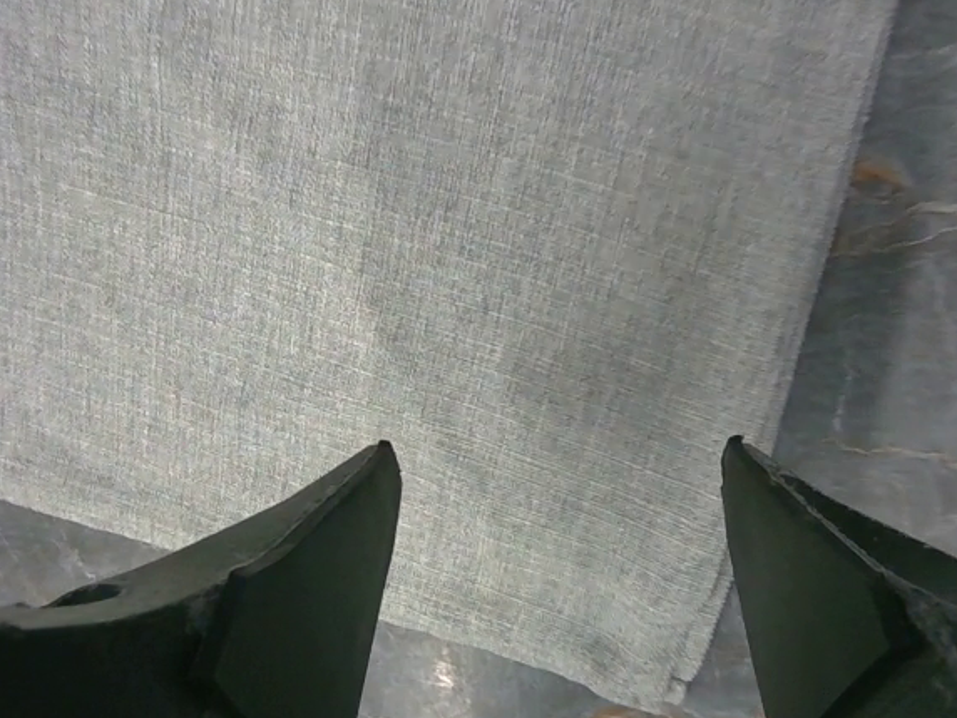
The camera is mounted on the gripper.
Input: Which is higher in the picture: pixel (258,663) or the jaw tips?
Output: The jaw tips.
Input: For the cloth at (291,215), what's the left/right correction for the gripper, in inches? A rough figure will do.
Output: Left 3 inches.
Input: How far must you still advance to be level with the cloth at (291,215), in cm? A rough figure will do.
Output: About 7 centimetres.
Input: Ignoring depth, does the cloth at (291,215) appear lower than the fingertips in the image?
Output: No.
